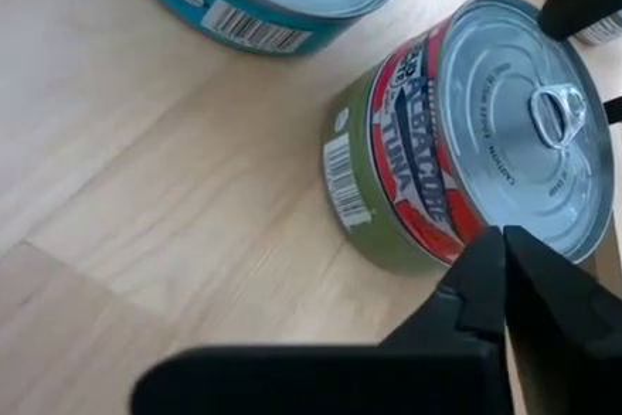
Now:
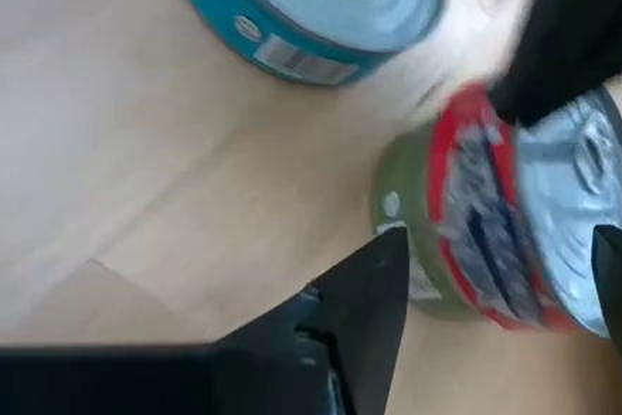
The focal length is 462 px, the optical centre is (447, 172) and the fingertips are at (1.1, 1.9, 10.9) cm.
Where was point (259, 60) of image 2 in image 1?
[207, 27]
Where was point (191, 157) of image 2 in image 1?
[136, 129]
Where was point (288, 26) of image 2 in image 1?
out of view
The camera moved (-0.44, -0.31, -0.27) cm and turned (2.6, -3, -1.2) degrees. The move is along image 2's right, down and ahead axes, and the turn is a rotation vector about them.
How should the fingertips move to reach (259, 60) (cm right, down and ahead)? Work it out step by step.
Same point in image 1: (207, 27)
Lens distortion: small, but the point shifts too little to triangulate reliably
Estimated depth ~ 14.4 cm
Right of the camera = (x - centre x) * depth / focal length = (259 - 447) * 14.4 / 462 = -5.9 cm
Down from the camera = (y - centre y) * depth / focal length = (60 - 172) * 14.4 / 462 = -3.5 cm
Offset = (right, down, depth) - fingertips = (-5.9, -3.5, 14.4) - (1.1, 1.9, 10.9) = (-7.0, -5.4, 3.5) cm
Would closing now pinch that exact spot? no
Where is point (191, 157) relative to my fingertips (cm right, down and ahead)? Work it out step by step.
Same point in image 1: (136, 129)
Lens distortion: small, but the point shifts too little to triangulate reliably
Estimated depth ~ 13.0 cm
Right of the camera = (x - centre x) * depth / focal length = (191 - 447) * 13.0 / 462 = -7.2 cm
Down from the camera = (y - centre y) * depth / focal length = (157 - 172) * 13.0 / 462 = -0.4 cm
Offset = (right, down, depth) - fingertips = (-7.2, -0.4, 13.0) - (1.1, 1.9, 10.9) = (-8.3, -2.3, 2.1) cm
Would closing now pinch that exact spot? no
